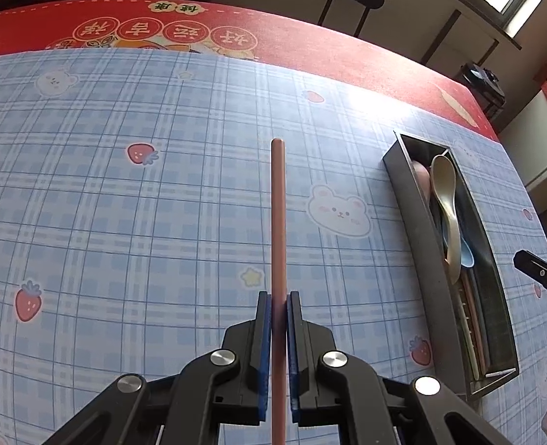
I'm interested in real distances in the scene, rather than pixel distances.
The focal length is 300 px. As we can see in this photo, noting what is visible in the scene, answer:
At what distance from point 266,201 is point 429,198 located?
0.179 m

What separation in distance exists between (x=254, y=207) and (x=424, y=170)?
0.656ft

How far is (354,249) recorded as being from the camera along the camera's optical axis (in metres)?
0.261

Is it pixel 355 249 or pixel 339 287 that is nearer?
pixel 339 287

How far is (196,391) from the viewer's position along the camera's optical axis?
2.57 inches

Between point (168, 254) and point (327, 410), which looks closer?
point (327, 410)

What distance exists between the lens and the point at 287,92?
1.138 feet

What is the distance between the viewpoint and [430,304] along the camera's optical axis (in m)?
0.244

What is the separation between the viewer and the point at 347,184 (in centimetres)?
29.6

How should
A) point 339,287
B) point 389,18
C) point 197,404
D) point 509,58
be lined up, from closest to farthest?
point 197,404
point 339,287
point 389,18
point 509,58

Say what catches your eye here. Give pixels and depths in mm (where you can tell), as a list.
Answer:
- tray (422, 239): 262 mm
- blue checked mat (108, 215): 210 mm
- pink chopstick (278, 215)
- table (328, 43): 463 mm

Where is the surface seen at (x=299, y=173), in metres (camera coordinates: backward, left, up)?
(-0.285, -0.024, 0.047)

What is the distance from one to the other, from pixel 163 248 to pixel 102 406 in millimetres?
163

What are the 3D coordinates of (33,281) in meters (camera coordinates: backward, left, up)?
(-0.166, 0.175, -0.043)

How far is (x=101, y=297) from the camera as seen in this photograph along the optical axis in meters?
0.180

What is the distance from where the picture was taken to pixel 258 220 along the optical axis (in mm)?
247

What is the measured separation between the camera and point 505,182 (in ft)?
1.413

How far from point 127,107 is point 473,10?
1591 millimetres
